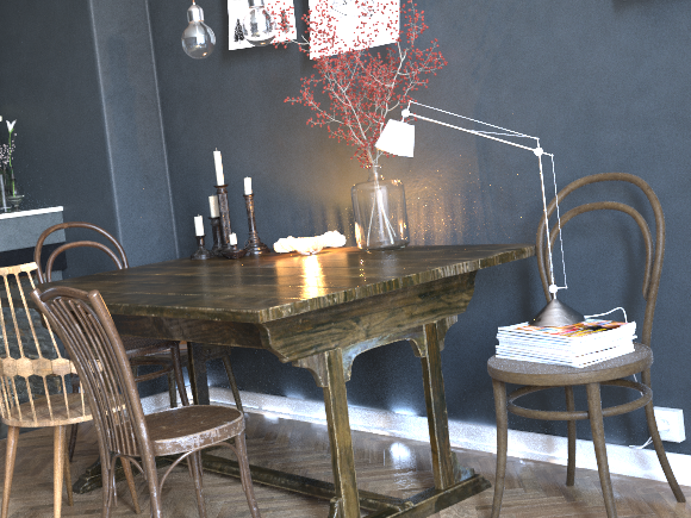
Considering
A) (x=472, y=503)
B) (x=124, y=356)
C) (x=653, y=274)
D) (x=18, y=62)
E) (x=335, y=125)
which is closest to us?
(x=124, y=356)

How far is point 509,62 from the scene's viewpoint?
3365mm

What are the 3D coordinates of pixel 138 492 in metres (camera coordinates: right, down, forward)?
(-0.70, 0.79, 3.62)

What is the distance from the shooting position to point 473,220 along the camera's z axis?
11.7ft

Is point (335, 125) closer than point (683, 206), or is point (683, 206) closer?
point (683, 206)

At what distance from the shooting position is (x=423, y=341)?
3102mm

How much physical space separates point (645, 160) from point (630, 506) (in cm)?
98

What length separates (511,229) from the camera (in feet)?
11.4

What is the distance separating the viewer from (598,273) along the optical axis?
3249mm

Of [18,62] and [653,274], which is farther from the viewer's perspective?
[18,62]

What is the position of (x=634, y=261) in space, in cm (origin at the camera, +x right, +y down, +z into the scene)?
(85, 1, 315)

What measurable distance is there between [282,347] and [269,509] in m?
0.79

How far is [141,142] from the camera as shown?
476cm

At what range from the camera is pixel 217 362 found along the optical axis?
479 centimetres

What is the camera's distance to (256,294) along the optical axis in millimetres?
2760

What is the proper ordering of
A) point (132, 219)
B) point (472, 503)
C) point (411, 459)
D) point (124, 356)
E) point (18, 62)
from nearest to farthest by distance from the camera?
point (124, 356) → point (472, 503) → point (411, 459) → point (132, 219) → point (18, 62)

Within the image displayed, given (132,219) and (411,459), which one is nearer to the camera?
(411,459)

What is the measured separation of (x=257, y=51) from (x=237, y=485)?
5.72 feet

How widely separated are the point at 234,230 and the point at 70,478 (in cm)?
140

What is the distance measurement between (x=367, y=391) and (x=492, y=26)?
4.90 ft

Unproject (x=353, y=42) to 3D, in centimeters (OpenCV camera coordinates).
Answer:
(3, -76, 369)

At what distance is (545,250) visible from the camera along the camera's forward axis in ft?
10.3

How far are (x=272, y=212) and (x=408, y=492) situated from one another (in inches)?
57.8
